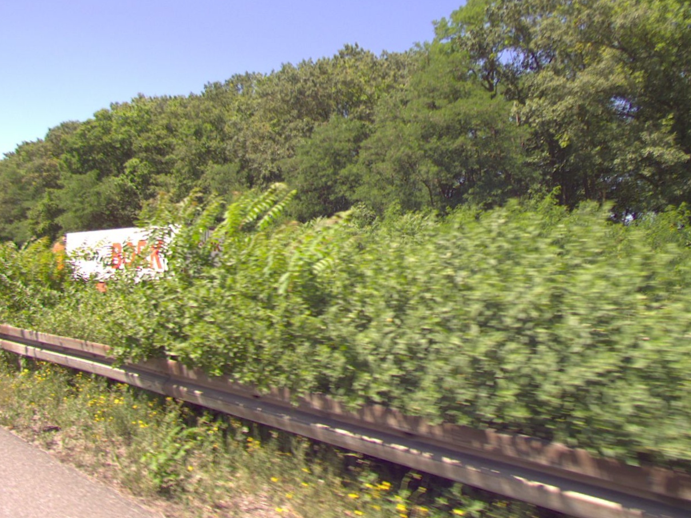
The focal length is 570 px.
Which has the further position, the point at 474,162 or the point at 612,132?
the point at 474,162

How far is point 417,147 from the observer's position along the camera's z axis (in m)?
38.8

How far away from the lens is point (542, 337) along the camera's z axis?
106 inches

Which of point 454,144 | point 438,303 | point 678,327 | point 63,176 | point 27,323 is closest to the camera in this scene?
point 678,327

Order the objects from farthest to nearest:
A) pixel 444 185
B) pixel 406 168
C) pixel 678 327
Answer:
pixel 444 185, pixel 406 168, pixel 678 327

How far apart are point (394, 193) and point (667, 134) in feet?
61.2

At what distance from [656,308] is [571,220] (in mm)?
1057

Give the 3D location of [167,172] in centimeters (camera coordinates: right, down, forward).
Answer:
(-2339, -1112, 7625)

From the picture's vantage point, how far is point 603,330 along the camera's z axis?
2550 mm

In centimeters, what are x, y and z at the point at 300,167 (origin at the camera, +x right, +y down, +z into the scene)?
(-336, -682, 4394)

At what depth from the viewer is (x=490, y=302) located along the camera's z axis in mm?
3114

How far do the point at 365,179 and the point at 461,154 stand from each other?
10.2 meters

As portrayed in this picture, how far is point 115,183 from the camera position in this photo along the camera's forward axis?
68330 mm

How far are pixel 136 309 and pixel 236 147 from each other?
51309mm

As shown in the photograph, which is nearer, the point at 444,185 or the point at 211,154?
the point at 444,185

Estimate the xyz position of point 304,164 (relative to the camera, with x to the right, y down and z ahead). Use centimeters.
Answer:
(-307, -708, 4395)

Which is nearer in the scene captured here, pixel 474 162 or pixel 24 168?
pixel 474 162

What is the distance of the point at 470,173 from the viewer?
4125 centimetres

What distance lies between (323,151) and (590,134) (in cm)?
2092

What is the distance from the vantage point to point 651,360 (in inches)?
91.4

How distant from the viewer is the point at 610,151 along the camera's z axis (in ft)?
116

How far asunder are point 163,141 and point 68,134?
15.4 meters

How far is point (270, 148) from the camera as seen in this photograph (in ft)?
177
